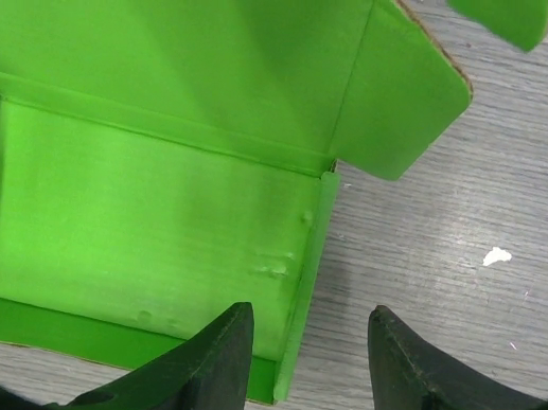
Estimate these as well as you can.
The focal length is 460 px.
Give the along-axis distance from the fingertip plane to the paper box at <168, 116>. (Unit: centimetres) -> About 4.2 cm.
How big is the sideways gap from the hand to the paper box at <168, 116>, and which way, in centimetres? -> Estimate: 4.3 cm left.
